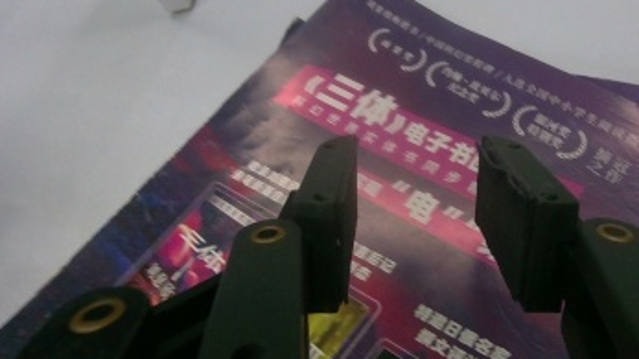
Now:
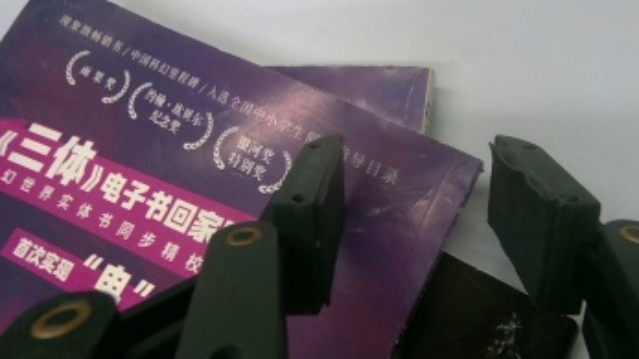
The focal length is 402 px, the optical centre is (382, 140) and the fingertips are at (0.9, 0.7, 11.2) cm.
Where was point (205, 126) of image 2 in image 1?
[503, 101]
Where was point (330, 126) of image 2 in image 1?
[621, 118]
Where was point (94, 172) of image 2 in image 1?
[397, 119]
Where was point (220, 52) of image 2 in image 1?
[513, 51]
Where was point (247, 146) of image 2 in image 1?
[544, 122]
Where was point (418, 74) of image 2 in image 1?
out of view
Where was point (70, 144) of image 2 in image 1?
[372, 95]
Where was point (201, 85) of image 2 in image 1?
[496, 72]
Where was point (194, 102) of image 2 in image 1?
[490, 82]
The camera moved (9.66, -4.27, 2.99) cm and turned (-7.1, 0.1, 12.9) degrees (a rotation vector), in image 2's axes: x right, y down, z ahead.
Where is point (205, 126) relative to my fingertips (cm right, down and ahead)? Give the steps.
Match in image 1: (503, 101)
Lens distortion: small
Without the rotation = (503, 101) rotated by (7.1, -0.1, -12.9) degrees = (487, 23)
Shift in x = 487 - 205 = 282 px
Pixels from centre = 487 - 382 = 105 px
Depth = (focal length × move right - pixels from centre × move ahead) / shift = (402 × 9.66 - 105 × 2.99) / 282 = (3883.32 - 313.95) / 282 = 3569.37 / 282 = 12.7 cm
Right of the camera = (x - centre x) × depth / focal length = (205 - 382) × 12.7 / 402 = -5.6 cm
Down from the camera = (y - centre y) × depth / focal length = (126 - 140) × 12.7 / 402 = -0.4 cm
Offset = (right, down, depth) - fingertips = (-5.6, -0.4, 12.7) - (0.9, 0.7, 11.2) = (-6.5, -1.1, 1.5) cm
Would closing now pinch that exact spot? no
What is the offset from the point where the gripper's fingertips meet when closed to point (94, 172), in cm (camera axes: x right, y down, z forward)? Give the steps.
Match in image 1: (397, 119)
Lens distortion: small
Without the rotation = (397, 119) rotated by (7.1, -0.1, -12.9) degrees = (386, 66)
Shift in x = 386 - 94 = 292 px
Pixels from centre = 386 - 382 = 4 px
Depth = (focal length × move right - pixels from centre × move ahead) / shift = (402 × 9.66 - 4 × 2.99) / 292 = (3883.32 - 11.96) / 292 = 3871.36 / 292 = 13.3 cm
Right of the camera = (x - centre x) × depth / focal length = (94 - 382) × 13.3 / 402 = -9.5 cm
Down from the camera = (y - centre y) × depth / focal length = (172 - 140) × 13.3 / 402 = 1.1 cm
Offset = (right, down, depth) - fingertips = (-9.5, 1.1, 13.3) - (0.9, 0.7, 11.2) = (-10.4, 0.4, 2.1) cm
Would closing now pinch that exact spot? no
